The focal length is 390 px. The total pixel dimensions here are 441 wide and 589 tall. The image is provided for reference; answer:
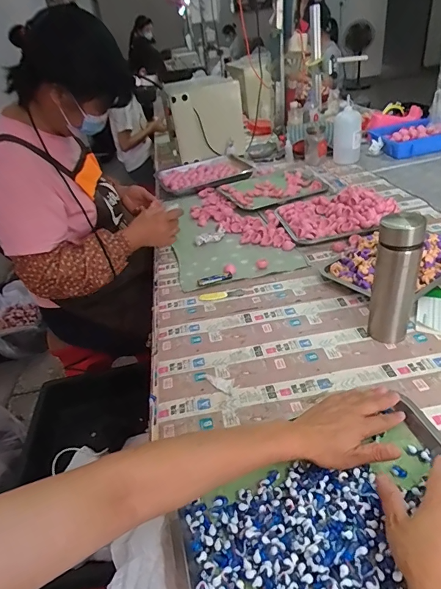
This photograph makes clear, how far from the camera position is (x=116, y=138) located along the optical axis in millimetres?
2160

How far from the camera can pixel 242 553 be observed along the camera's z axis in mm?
411

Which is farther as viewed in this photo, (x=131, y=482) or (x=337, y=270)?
(x=337, y=270)

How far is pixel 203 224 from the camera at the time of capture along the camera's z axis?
1.14 m

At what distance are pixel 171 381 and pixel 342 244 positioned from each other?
52.8 cm

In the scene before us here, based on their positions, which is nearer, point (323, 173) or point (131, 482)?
point (131, 482)

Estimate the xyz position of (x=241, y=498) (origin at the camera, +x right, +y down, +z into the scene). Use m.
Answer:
(0.025, 0.243, 0.462)

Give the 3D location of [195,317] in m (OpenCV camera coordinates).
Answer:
(-0.051, 0.045, 0.781)

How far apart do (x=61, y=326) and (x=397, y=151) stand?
4.095 ft

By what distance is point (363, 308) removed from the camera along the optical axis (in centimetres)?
73.4

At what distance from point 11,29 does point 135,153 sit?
1.51 meters

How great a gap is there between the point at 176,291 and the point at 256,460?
49.8 cm

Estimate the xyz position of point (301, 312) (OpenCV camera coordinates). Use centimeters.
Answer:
(15.7, 3.5, 75.0)

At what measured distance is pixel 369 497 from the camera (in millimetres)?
439

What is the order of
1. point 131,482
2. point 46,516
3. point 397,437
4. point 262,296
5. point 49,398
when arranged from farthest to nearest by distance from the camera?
1. point 49,398
2. point 262,296
3. point 397,437
4. point 131,482
5. point 46,516

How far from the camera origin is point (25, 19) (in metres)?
0.86

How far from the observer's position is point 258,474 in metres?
0.48

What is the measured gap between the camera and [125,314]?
1.03m

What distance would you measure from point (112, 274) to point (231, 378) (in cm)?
46.2

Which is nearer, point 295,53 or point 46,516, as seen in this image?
point 46,516

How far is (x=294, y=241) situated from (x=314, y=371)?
0.42m

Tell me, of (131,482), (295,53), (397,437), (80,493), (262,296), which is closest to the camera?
(80,493)

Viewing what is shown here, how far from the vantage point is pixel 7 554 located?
262 millimetres
